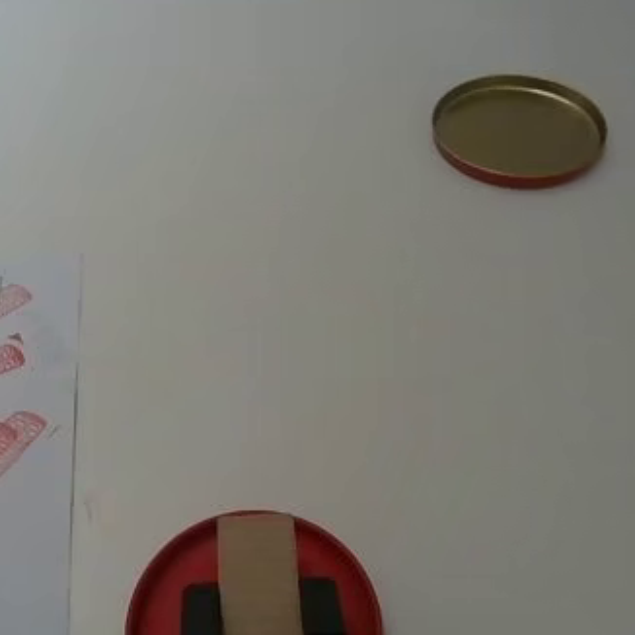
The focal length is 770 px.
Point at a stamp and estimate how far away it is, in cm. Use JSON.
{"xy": [260, 622], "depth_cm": 16.4}
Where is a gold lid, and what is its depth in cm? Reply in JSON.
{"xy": [519, 129], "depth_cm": 29.6}
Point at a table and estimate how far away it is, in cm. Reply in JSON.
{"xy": [398, 332], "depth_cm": 25.2}
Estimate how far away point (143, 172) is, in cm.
29.9
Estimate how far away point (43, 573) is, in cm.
21.2
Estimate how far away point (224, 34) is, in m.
0.341
